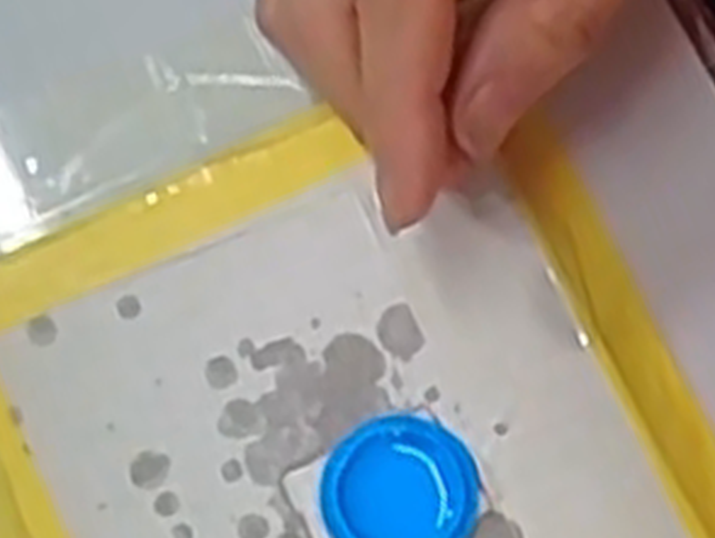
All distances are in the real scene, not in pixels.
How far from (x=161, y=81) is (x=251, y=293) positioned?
50mm

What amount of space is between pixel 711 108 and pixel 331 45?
8.7 cm

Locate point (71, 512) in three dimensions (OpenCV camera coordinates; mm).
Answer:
(-55, 47, 305)

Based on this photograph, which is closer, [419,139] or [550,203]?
[419,139]

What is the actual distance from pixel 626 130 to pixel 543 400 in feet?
0.195

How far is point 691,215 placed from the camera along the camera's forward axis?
31.6 centimetres

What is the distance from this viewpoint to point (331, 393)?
0.308 metres

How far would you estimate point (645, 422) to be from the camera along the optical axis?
0.989 ft

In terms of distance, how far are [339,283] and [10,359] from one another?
0.066 m

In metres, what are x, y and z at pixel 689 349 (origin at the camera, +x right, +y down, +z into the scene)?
(0.066, 0.016, 0.307)

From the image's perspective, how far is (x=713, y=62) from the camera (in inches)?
12.84

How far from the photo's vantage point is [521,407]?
304 mm

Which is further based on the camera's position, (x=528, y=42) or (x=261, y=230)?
(x=261, y=230)

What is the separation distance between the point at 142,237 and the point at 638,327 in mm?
101

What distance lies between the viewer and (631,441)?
0.301 metres

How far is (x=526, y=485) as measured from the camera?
30.0 cm

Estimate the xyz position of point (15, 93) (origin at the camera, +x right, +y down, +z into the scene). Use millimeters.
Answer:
(-70, -36, 328)

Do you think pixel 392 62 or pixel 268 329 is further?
pixel 268 329

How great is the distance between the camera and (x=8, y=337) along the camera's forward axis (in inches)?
12.29

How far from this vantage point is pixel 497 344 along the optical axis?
30.7 cm

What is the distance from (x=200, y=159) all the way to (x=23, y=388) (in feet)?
0.190
